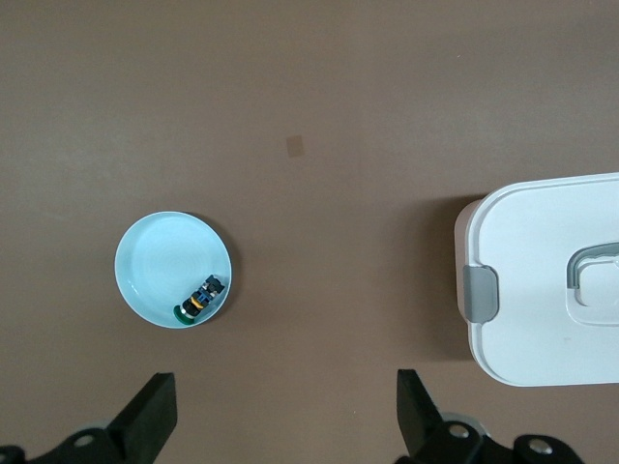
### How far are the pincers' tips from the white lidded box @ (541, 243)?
36.1 cm

